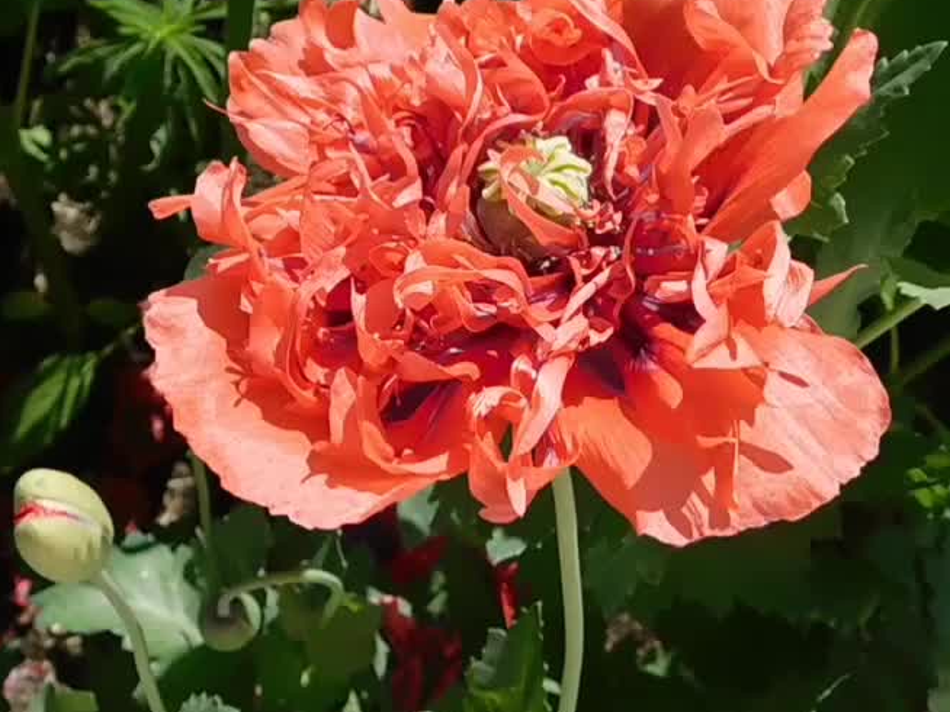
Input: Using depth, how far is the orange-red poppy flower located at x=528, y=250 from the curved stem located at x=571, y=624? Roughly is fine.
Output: Looks like 6 cm.
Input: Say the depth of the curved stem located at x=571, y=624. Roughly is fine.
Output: Somewhere near 32 cm.
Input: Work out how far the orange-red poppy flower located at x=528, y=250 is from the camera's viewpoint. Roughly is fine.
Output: 33 cm, roughly.
